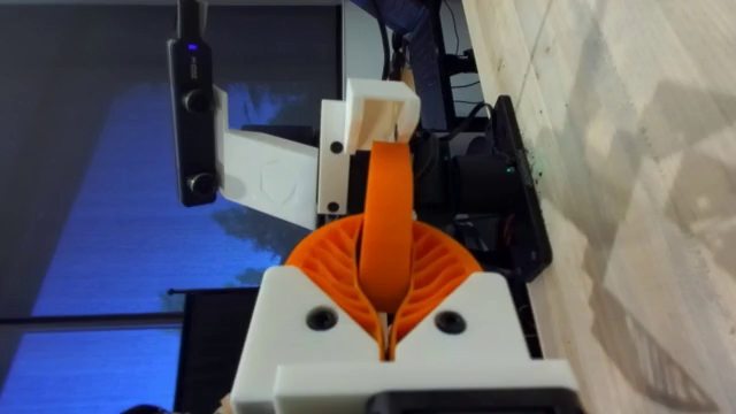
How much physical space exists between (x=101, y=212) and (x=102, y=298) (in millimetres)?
462

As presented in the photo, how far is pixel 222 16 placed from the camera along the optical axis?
280.1 cm

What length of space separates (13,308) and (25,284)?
117mm

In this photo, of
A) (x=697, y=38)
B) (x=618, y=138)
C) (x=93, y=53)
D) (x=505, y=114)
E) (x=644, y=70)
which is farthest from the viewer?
(x=93, y=53)

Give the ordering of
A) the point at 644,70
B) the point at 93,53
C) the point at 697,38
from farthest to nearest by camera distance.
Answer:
the point at 93,53 > the point at 644,70 > the point at 697,38

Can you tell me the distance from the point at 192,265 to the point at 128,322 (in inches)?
14.91

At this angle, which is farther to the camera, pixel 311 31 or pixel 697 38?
pixel 311 31

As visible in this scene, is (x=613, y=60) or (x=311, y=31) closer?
(x=613, y=60)

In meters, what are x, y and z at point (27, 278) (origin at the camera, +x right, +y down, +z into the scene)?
(-1.683, 0.379, 2.042)

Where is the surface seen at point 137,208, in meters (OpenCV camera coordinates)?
(-1.239, 0.040, 2.211)

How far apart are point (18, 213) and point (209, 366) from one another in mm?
1438

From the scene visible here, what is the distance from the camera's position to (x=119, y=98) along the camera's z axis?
97.68 inches

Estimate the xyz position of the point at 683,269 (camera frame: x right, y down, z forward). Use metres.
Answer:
(0.160, 0.035, 0.216)

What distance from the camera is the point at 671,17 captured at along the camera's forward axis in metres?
0.220

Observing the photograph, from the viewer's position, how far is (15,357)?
190.4cm

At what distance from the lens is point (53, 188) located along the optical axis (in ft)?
7.325

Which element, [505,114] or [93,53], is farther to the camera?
[93,53]

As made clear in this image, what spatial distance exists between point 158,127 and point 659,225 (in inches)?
103.61

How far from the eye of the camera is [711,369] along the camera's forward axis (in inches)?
7.91

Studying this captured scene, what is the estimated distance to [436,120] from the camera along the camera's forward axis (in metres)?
0.838

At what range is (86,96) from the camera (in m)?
2.475

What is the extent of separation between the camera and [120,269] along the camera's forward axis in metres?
2.075

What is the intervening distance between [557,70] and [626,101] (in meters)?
0.096
